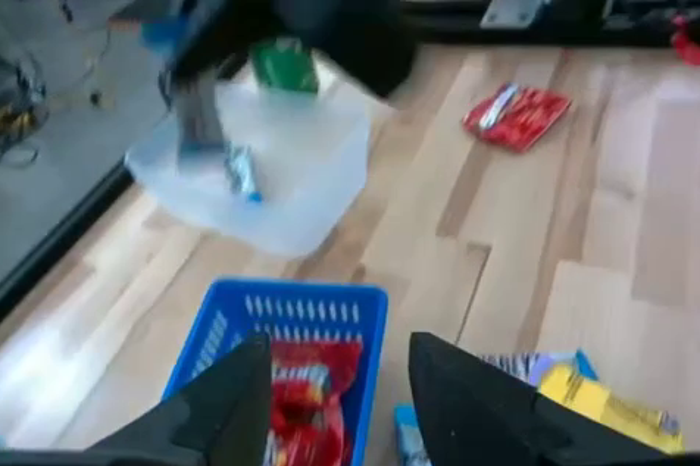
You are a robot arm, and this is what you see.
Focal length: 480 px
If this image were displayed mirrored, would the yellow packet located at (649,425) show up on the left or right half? Left.
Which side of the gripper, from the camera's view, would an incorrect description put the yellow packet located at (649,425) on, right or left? Left.
